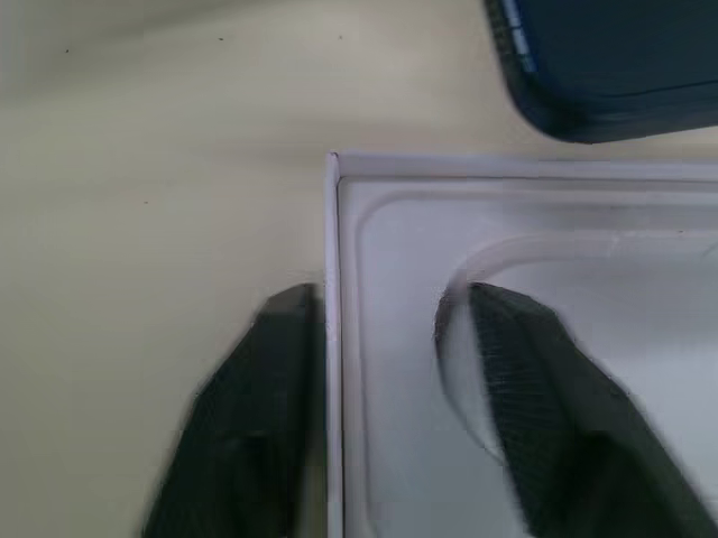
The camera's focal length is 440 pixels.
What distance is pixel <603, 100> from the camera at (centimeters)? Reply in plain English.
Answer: Maybe 7.4 cm.
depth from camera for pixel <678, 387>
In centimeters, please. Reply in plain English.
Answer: It's about 10.2 cm away.
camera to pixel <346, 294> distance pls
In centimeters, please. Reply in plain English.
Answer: Close to 9.7 cm.
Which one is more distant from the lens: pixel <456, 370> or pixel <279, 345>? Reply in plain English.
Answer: Pixel <456, 370> is the farther one.
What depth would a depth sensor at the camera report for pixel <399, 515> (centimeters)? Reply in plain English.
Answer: Somewhere near 8.1 cm.
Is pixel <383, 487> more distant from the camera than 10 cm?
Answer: No.
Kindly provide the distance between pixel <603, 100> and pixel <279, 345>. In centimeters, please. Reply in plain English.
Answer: Just about 6.7 cm.
